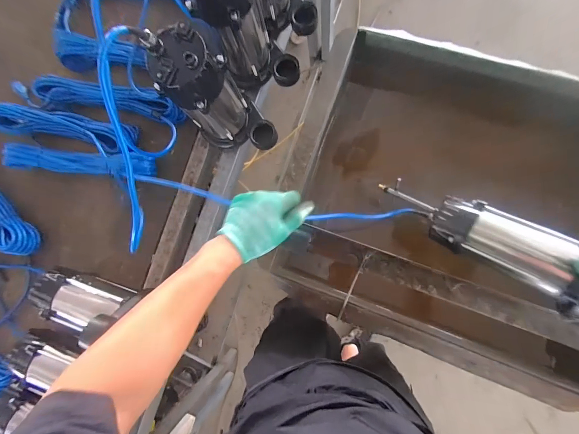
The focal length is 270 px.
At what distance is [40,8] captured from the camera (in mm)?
789

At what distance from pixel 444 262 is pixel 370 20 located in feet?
4.23

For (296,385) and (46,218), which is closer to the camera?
(296,385)

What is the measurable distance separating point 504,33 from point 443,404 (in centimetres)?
179.2

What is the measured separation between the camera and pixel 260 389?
1.512 ft

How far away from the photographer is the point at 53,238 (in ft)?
2.04

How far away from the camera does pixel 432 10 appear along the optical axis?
4.357 ft

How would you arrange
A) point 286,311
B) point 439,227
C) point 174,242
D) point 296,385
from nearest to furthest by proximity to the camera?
point 296,385, point 439,227, point 174,242, point 286,311

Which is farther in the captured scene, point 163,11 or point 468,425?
point 468,425

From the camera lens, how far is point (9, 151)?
569 mm

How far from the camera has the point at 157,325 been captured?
319mm

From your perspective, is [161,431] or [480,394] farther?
[480,394]

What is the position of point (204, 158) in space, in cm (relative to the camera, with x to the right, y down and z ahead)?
(-18.7, -12.9, 58.9)

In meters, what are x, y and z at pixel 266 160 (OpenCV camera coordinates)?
(-0.115, -0.285, 1.341)

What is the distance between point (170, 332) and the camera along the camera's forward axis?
1.057ft

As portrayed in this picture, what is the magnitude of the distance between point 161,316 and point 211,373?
95.1 centimetres

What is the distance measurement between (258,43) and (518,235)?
1.803 ft

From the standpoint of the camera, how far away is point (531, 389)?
483mm

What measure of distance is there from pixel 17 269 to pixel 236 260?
624mm

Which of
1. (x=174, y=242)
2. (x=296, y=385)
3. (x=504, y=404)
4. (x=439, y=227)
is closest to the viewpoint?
(x=296, y=385)

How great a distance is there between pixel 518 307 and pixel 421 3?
1482mm

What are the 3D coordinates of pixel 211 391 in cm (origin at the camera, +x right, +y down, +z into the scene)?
(-31.2, 69.3, 107.0)

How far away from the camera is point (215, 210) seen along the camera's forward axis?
57.8 cm
